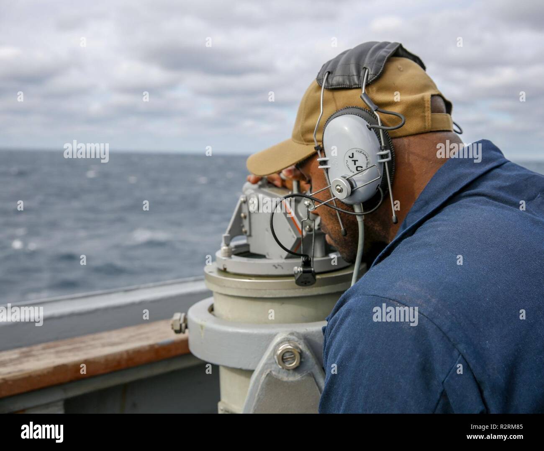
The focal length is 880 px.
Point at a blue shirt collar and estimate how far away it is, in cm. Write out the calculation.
Pixel: (445, 188)
Edge pixels: (370, 267), (494, 145)
Apparent size = √((494 - 370)² + (267 - 145)²) = 174 px
Physical size ≈ 18.8 cm
Depth = focal length × physical size / apparent size = 880 × 18.8 / 174 = 95.1 cm
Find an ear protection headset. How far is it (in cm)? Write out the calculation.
Pixel: (350, 169)
Edge pixels: (312, 283), (368, 71)
Apparent size = √((368 - 312)² + (283 - 71)²) = 219 px
Physical size ≈ 24.5 cm
Depth = focal length × physical size / apparent size = 880 × 24.5 / 219 = 98.4 cm
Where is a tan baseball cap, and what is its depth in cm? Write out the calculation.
Pixel: (383, 92)
Edge pixels: (248, 158), (435, 86)
Apparent size = √((435 - 248)² + (158 - 86)²) = 200 px
Physical size ≈ 23.0 cm
Depth = focal length × physical size / apparent size = 880 × 23.0 / 200 = 101.2 cm
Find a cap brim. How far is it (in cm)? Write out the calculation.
Pixel: (278, 157)
Edge pixels: (247, 167), (313, 146)
Apparent size = √((313 - 247)² + (167 - 146)²) = 69 px
Physical size ≈ 8.8 cm
Depth = focal length × physical size / apparent size = 880 × 8.8 / 69 = 112.2 cm
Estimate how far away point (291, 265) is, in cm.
110.1
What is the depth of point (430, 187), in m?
0.960
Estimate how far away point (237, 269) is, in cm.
111.9
